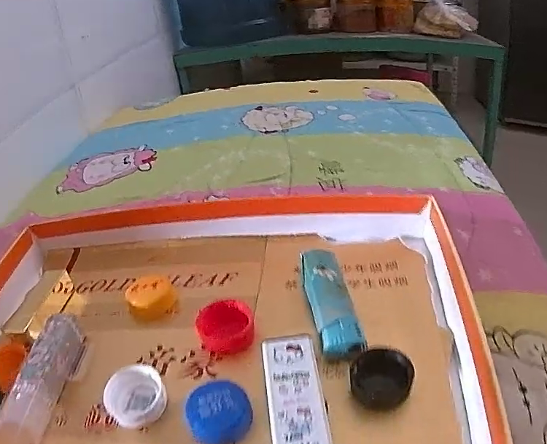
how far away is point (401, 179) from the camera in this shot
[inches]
14.9 in.
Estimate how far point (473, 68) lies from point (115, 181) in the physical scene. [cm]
223.7 cm.
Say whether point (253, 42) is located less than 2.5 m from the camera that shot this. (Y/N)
Y.
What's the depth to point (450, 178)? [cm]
37.9 cm.
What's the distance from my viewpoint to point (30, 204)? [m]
0.442 m.
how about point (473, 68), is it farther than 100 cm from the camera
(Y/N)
Y.
